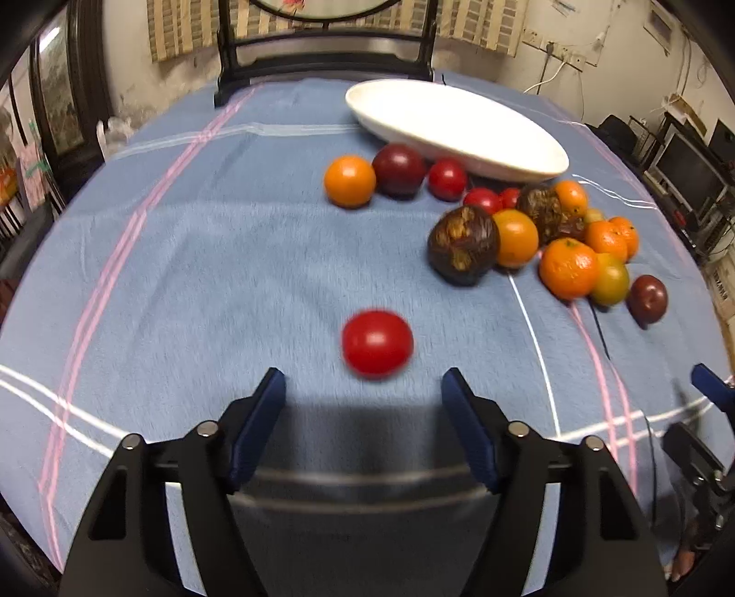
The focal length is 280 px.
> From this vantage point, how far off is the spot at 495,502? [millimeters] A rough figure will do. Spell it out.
Ninety-three millimetres
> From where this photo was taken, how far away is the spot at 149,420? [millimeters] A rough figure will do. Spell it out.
One hundred one millimetres
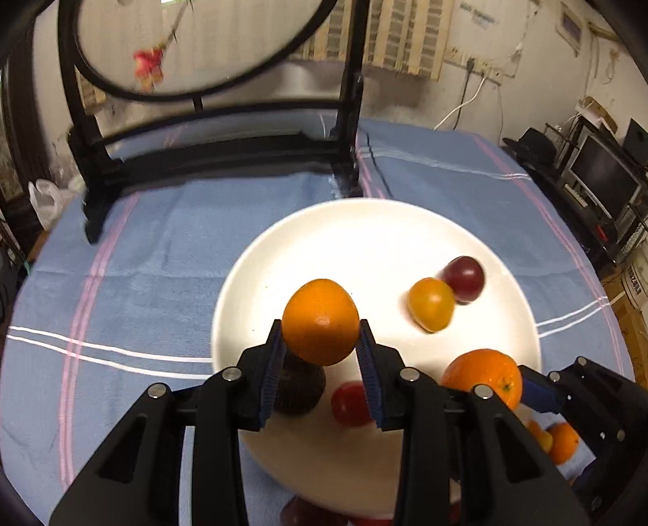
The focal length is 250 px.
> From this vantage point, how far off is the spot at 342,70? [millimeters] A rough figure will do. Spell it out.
Seven hundred twenty-seven millimetres
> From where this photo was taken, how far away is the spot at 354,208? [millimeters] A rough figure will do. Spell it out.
Two hundred thirty-three millimetres
